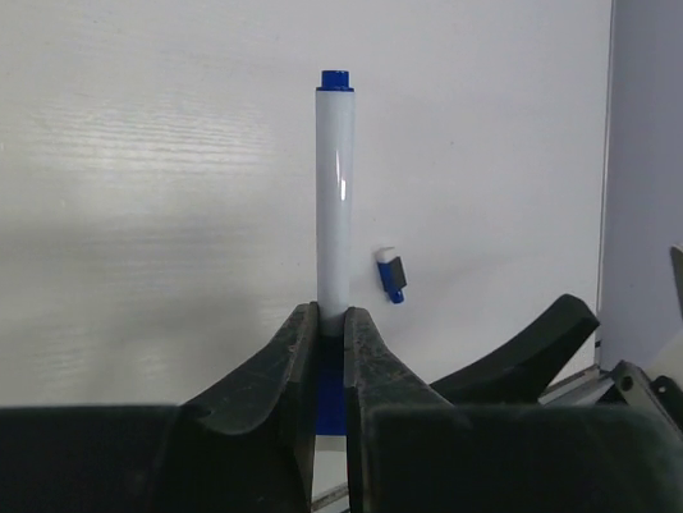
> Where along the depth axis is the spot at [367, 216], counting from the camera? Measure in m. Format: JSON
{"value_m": 0.338}
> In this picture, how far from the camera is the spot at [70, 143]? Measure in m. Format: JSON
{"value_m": 0.221}
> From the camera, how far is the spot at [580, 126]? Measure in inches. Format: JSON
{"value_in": 20.7}
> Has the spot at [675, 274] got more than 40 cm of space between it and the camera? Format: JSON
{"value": false}
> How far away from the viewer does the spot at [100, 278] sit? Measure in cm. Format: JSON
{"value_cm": 23.2}
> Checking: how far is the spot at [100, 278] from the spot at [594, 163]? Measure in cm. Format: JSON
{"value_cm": 52.2}
